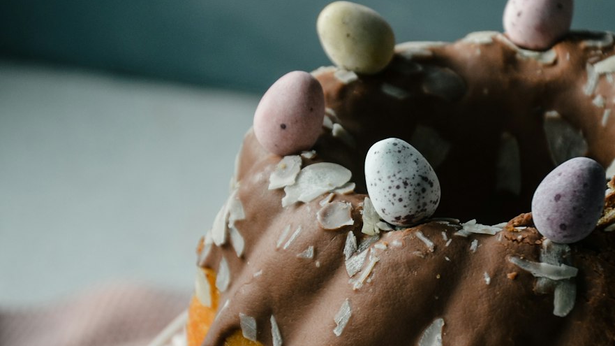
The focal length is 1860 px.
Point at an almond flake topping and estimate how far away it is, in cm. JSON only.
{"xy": [315, 182], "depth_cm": 57.6}
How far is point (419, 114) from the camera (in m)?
0.642
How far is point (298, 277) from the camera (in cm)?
55.6
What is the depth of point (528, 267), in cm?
52.8
